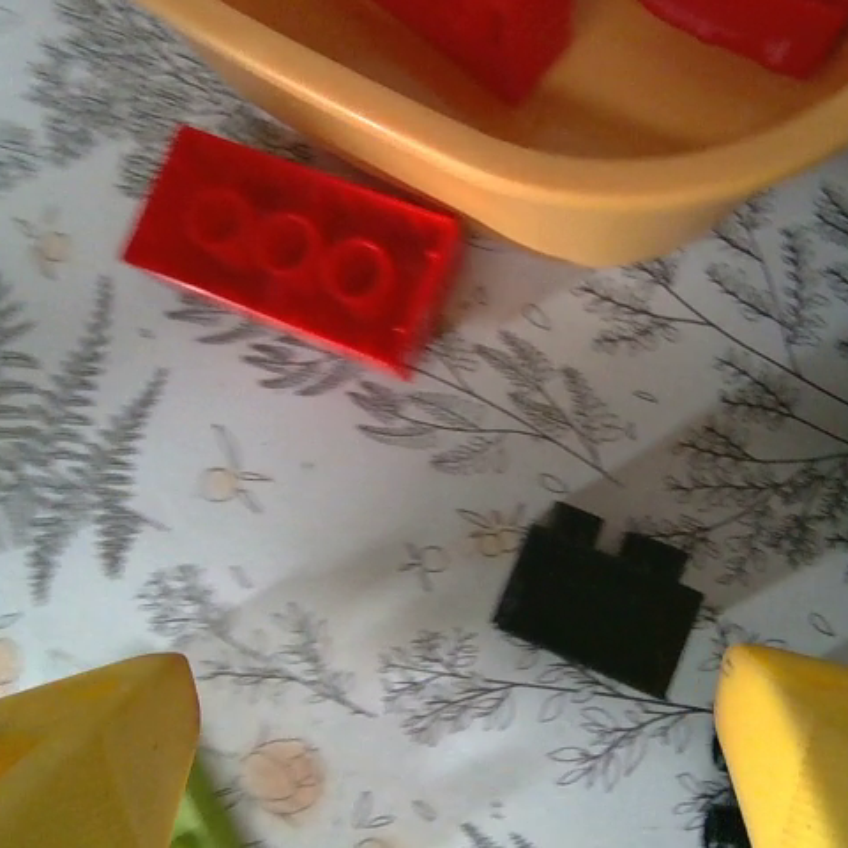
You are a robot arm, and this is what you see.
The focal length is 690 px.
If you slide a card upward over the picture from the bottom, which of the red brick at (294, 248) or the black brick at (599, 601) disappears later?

The red brick.

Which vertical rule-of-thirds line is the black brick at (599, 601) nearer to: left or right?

Right.

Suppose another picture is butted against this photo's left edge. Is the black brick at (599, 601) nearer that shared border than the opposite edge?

No.

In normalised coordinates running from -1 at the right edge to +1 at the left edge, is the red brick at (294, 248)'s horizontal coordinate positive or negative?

Positive.

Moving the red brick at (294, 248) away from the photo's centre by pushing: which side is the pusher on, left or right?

Right.

